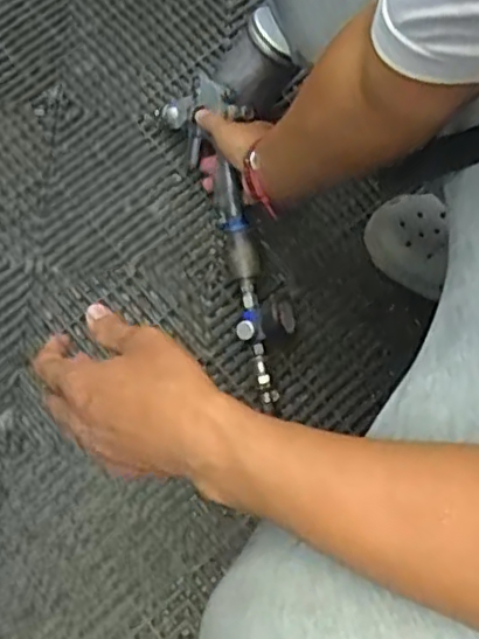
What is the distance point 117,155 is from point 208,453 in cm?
55.7

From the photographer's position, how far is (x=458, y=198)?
514 millimetres

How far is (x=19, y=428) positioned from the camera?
0.798m

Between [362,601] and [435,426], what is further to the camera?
[435,426]

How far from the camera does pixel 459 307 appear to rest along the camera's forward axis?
49.0 centimetres

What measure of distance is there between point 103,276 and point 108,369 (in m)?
0.397

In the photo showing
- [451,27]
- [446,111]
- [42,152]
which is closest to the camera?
[451,27]

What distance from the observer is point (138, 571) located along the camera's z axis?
0.765m

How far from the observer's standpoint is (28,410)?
0.803 metres

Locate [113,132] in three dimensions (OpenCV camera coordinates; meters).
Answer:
(-0.154, -0.229, 0.892)

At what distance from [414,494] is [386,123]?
0.240 metres

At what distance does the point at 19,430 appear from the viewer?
798 mm

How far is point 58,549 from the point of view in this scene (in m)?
0.772

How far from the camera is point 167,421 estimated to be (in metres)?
0.433

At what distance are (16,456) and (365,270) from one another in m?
0.440

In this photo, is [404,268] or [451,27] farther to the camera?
[404,268]

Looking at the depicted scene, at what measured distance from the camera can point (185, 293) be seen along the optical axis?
33.27 inches

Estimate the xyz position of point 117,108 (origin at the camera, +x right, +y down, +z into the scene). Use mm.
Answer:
(-151, -261, 899)

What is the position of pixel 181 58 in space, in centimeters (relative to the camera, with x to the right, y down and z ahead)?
(-7.3, -32.9, 91.8)

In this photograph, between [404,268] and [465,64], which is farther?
[404,268]

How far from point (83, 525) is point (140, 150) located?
0.436 meters

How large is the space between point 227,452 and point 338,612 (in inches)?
3.97

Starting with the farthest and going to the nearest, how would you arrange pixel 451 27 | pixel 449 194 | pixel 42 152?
pixel 42 152 → pixel 449 194 → pixel 451 27
